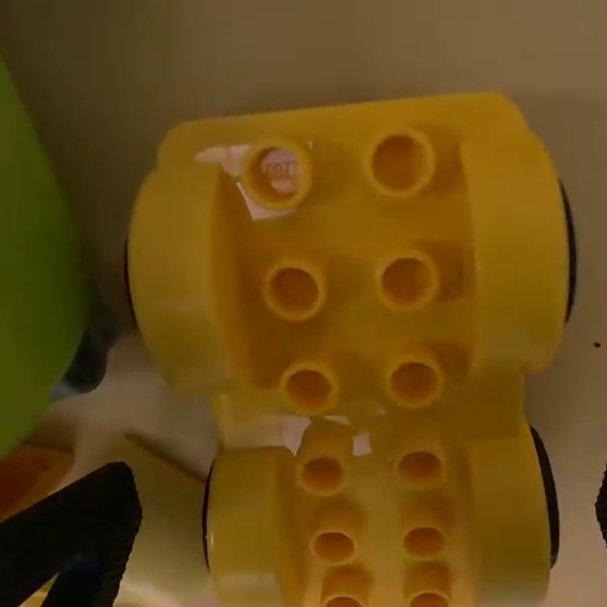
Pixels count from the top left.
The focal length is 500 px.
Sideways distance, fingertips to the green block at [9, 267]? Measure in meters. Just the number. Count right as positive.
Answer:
-0.04
